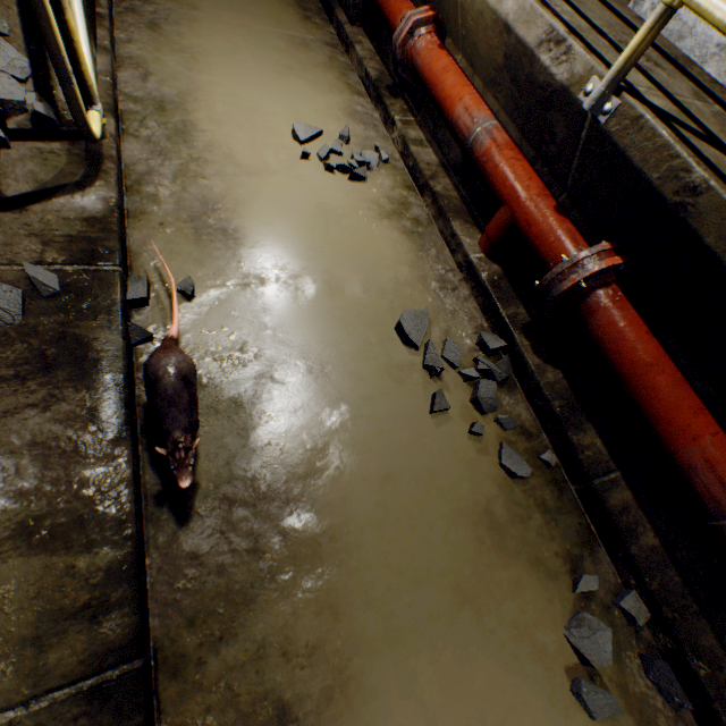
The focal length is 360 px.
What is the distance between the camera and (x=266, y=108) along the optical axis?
2.34 meters

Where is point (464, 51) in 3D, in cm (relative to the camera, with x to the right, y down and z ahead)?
(62, -189, 220)

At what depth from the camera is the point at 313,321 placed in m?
1.66

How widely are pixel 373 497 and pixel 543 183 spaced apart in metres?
1.66

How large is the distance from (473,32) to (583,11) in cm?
54

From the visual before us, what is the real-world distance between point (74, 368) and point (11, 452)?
0.28m

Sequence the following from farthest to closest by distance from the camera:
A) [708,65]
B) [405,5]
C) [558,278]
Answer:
1. [405,5]
2. [708,65]
3. [558,278]

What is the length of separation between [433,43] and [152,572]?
303 cm

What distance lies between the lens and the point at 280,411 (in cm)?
141

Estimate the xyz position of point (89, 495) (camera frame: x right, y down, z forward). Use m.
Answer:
(-0.76, 0.37, 1.01)

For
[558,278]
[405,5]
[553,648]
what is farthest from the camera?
[405,5]

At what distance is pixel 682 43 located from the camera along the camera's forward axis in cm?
195

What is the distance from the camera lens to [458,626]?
4.03 feet

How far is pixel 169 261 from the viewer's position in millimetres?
1593

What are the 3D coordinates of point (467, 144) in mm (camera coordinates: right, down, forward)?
(580, -1208, 2008)

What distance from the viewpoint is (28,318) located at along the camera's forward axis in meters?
1.18

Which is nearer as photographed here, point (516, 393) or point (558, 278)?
point (558, 278)

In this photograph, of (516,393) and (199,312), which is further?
(516,393)

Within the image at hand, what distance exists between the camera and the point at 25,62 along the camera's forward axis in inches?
62.7

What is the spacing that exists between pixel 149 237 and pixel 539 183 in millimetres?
1833

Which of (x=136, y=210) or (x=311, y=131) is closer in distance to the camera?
(x=136, y=210)

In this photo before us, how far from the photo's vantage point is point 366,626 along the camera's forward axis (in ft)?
3.79

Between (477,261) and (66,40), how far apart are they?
1949 millimetres
